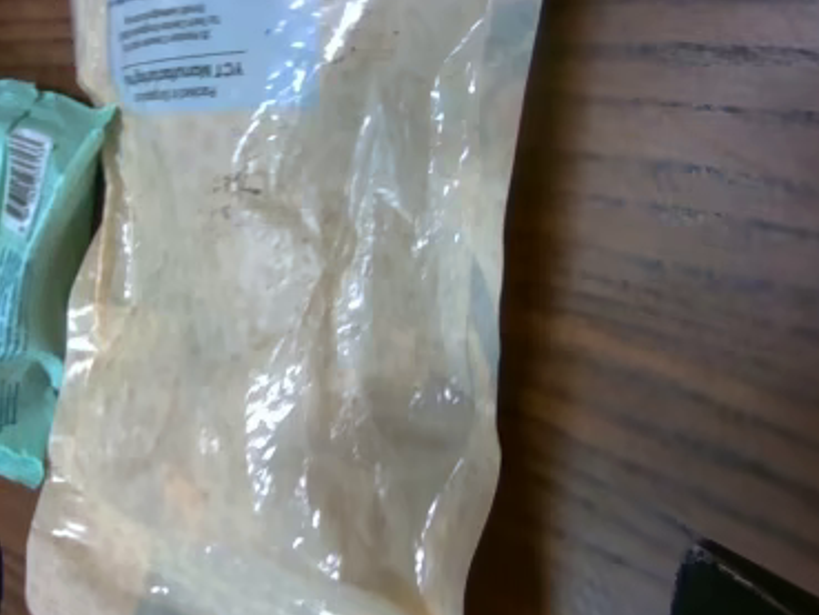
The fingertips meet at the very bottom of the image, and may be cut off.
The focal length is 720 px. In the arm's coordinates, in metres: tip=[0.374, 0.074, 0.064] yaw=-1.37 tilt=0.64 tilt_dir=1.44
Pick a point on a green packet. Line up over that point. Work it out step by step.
Green packet: at (5, 138)
Spot straight below the gripper: (532, 418)
Gap right in the picture ≈ -0.156 m
Gap up in the picture ≈ 0.058 m
Picture right, in the arm's axes = (cos(yaw), sin(yaw)) = (cos(-1.37), sin(-1.37)) = (0.199, -0.980)
Picture up, in the arm's axes = (-sin(yaw), cos(yaw)) = (0.980, 0.199)
Move = gap right × picture right + gap up × picture up = -0.156 × (0.199, -0.980) + 0.058 × (0.980, 0.199) = (0.026, 0.164) m
Target = tip + move = (0.374, 0.074) + (0.026, 0.164) = (0.400, 0.238) m
Distance to move = √(0.026² + 0.164²) = 0.166 m
Lined up before the move (within 0.02 m)? 0.166 ≥ 0.02, so no
